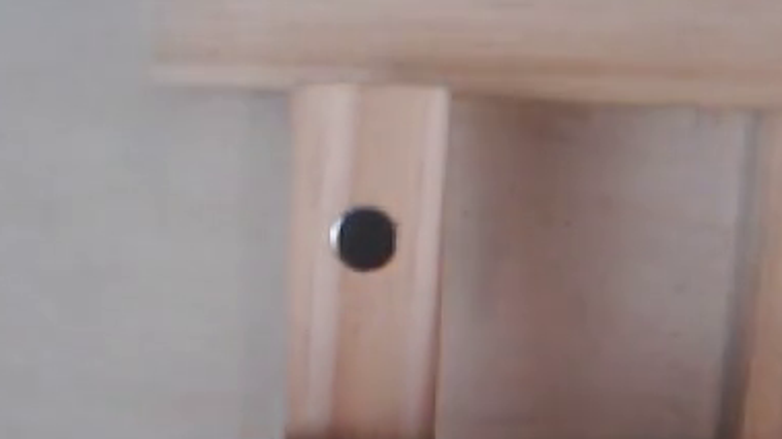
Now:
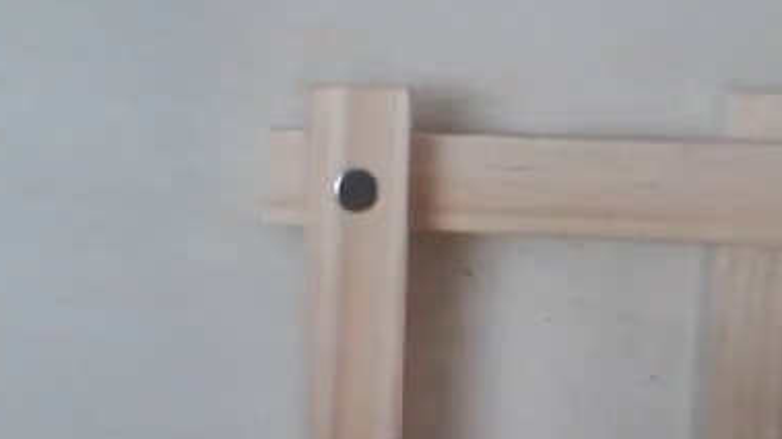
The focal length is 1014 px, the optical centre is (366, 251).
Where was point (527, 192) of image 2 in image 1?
[524, 41]
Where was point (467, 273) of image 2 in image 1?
hidden
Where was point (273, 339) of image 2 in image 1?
[182, 247]
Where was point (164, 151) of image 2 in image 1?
out of view
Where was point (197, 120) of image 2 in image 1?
out of view
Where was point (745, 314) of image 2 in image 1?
out of view
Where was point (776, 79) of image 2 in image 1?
out of view
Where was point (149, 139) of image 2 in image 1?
out of view
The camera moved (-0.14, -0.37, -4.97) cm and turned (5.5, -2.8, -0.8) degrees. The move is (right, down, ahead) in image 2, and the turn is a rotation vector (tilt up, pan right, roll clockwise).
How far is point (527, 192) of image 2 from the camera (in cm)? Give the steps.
Same point in image 1: (524, 41)
Lens distortion: small
Corrected for the turn = (524, 41) rotated by (-5.5, 2.8, 0.8) degrees = (575, 142)
Parallax in y = 142 - 192 = -50 px
Pixels from centre = 142 - 251 = -109 px
Depth = (focal length * move down - pixels from centre * move ahead) / parallax = (1014 * (-0.37) - (-109) * (-4.97)) / (-50) = (-375.18 - 541.73) / (-50) = -916.91 / (-50) = 18.3 cm
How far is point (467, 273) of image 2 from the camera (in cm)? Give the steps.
Same point in image 1: hidden, so can't triangulate
Depth by eye: about 19.8 cm
